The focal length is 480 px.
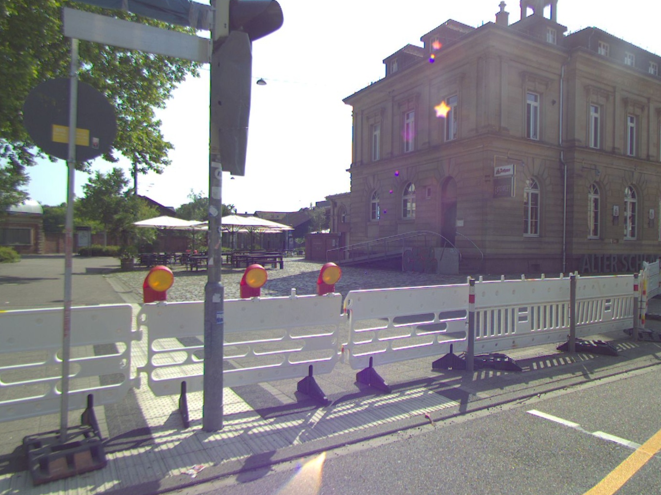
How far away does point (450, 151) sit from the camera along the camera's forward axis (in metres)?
22.1

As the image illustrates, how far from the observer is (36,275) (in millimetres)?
22191

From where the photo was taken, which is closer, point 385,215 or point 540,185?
point 540,185

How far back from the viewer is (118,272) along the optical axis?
25464 millimetres

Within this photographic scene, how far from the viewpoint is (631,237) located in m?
24.1

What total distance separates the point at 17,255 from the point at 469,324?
114 feet

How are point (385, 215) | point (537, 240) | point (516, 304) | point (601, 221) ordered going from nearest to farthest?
point (516, 304), point (537, 240), point (601, 221), point (385, 215)

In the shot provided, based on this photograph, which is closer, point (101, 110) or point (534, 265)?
point (101, 110)

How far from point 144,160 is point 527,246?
2071 cm

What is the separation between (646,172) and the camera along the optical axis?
2468 cm

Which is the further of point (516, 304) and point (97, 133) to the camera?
point (516, 304)

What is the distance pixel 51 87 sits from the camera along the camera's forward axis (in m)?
3.68

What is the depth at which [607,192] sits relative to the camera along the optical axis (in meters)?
23.2

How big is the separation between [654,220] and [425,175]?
520 inches

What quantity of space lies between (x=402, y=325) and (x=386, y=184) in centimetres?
1892

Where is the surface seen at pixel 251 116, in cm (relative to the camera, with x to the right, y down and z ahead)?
(-59, -97, 372)

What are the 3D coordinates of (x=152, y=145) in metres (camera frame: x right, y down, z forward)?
(-9.31, -5.16, 26.15)

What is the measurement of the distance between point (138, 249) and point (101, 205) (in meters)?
14.1

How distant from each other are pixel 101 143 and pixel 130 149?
2449 cm

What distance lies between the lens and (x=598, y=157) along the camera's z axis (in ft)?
74.0

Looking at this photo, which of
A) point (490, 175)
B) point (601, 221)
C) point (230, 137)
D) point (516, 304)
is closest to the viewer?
point (230, 137)

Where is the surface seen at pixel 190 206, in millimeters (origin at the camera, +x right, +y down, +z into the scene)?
(-20973, -6070, 74482)

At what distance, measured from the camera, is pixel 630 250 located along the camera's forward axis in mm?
24129
